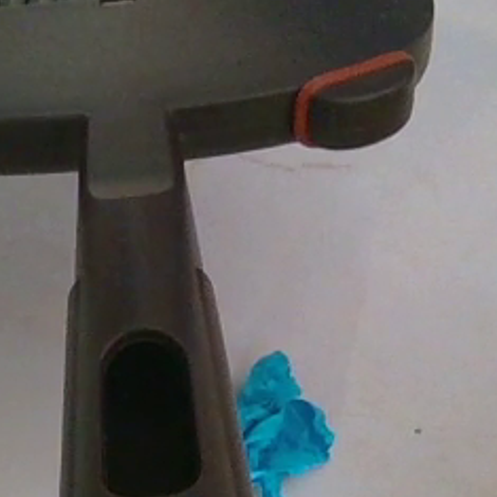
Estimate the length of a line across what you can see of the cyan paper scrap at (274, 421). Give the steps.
Physical size ≈ 3.8 cm
Opposite edges: (250, 373), (302, 477)
Apparent size = sqrt((302 - 250)^2 + (477 - 373)^2) = 116 px
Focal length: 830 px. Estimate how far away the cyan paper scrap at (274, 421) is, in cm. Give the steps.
Depth = focal length * physical size / apparent size = 830 * 3.8 / 116 = 27.2 cm
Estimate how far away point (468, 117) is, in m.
0.421
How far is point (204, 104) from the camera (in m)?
0.164
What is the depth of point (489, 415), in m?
0.323
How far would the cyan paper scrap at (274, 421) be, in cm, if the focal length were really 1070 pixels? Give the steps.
Depth = focal length * physical size / apparent size = 1070 * 3.8 / 116 = 35.1 cm
